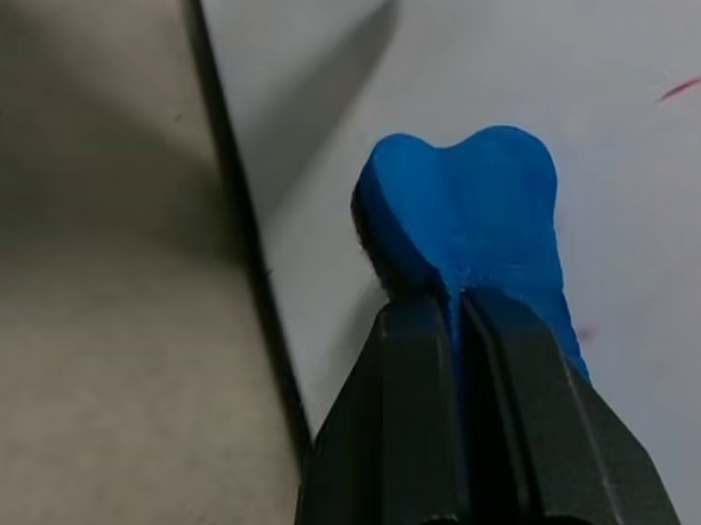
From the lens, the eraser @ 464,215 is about 11 centimeters away.
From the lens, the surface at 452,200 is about 11 centimeters away.
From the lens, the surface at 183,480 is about 13 centimeters away.
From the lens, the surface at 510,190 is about 12 centimeters away.
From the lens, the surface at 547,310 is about 11 centimeters away.
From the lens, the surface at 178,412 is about 14 centimeters away.
